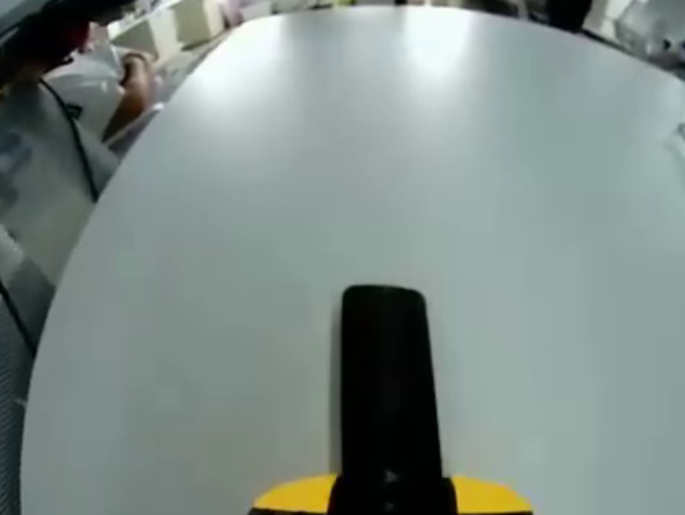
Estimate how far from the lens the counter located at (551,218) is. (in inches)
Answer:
7.0 inches.
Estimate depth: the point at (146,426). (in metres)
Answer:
0.131 metres.
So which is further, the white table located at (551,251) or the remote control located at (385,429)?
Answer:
The white table.
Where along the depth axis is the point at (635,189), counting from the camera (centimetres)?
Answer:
19.3 centimetres.
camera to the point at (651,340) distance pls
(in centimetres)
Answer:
12.4 centimetres.
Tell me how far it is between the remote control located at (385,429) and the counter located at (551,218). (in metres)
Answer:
0.158 metres.
